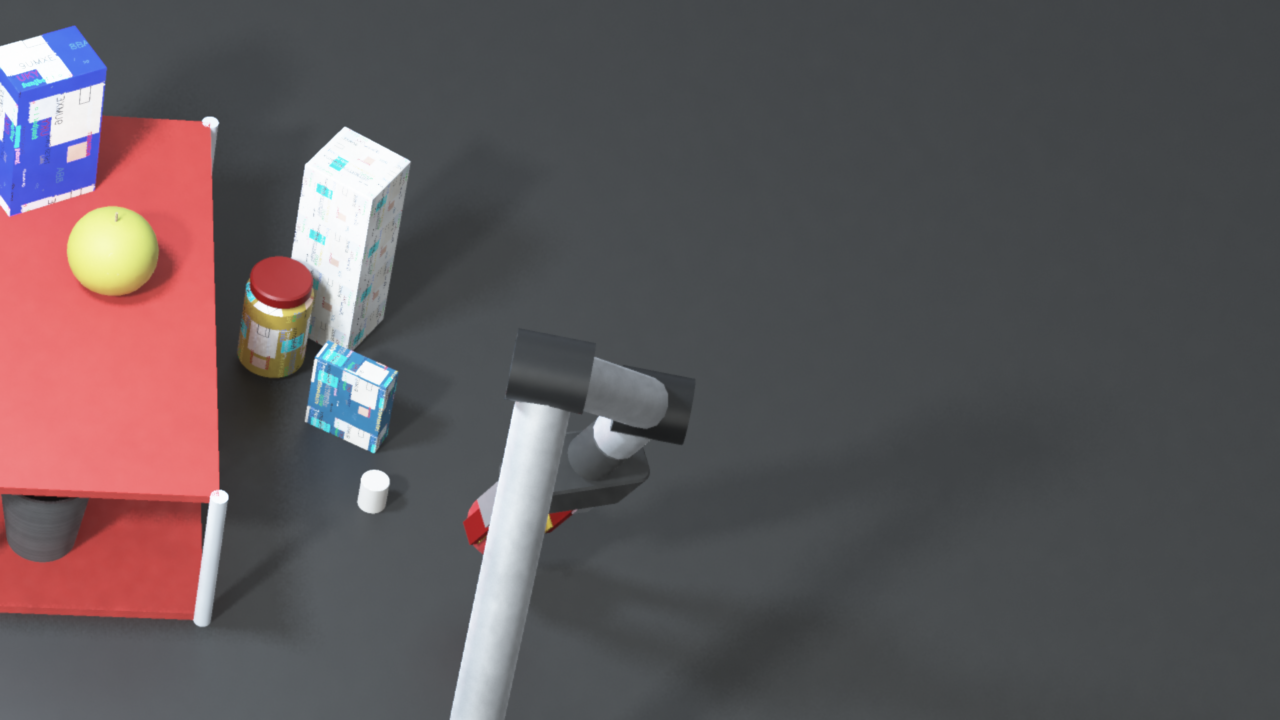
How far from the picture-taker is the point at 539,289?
3.923 meters

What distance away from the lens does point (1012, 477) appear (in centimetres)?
385.2

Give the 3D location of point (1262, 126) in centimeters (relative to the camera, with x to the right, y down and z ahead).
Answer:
(69.0, -25.9, 429.7)

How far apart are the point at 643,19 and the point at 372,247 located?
64.0cm

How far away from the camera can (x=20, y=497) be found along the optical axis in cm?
347.5

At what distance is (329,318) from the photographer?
3786mm

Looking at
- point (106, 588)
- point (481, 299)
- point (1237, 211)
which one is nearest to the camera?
point (106, 588)

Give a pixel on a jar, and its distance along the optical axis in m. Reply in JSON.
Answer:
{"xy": [276, 317], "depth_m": 3.707}

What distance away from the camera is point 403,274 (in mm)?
3905

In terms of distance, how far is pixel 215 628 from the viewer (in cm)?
354.4

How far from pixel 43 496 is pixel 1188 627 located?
3.617ft

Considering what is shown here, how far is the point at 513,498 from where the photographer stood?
3.138 meters

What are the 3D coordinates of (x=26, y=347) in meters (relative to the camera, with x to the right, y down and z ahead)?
(-0.556, -0.011, 3.514)

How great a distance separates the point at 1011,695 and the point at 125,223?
0.937 metres

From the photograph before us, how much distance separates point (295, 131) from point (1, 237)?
0.496m

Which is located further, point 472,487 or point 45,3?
point 45,3

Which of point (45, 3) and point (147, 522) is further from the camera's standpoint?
point (45, 3)

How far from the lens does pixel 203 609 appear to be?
11.566 ft

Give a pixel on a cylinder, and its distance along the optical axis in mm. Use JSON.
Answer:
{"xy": [373, 491], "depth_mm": 3652}
